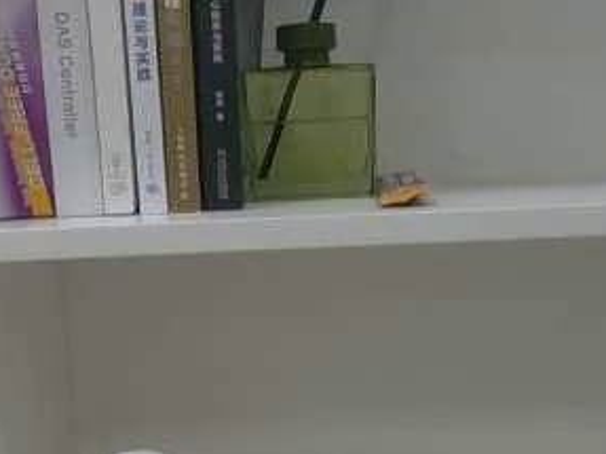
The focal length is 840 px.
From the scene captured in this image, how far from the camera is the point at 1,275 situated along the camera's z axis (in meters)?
0.53

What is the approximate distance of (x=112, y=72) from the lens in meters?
0.51

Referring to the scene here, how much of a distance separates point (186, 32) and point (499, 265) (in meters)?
0.36

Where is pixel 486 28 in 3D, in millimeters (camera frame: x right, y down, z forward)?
(147, -159, 703)

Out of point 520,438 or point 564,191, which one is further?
point 520,438

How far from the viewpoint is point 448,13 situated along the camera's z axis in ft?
2.30

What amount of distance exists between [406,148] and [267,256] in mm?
147

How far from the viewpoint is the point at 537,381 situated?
0.74m

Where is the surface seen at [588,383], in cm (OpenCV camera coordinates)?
(25.0, 13.8, 74.1)

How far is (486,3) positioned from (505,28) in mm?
26

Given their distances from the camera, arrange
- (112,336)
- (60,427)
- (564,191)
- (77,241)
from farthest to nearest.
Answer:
1. (112,336)
2. (60,427)
3. (564,191)
4. (77,241)

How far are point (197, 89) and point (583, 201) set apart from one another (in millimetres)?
240

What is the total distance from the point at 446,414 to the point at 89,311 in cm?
32.8

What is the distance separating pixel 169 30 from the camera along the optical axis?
0.50 meters

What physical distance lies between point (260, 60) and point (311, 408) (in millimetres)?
301

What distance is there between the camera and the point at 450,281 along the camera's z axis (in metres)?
0.72

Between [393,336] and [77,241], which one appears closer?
[77,241]

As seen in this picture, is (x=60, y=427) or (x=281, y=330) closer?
(x=60, y=427)

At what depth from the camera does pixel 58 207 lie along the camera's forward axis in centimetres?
51.6

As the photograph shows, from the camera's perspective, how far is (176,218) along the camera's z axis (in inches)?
19.05

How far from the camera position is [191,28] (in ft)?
1.66

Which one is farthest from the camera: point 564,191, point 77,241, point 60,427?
point 60,427

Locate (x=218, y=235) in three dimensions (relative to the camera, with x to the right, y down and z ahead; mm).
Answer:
(-48, 5, 465)
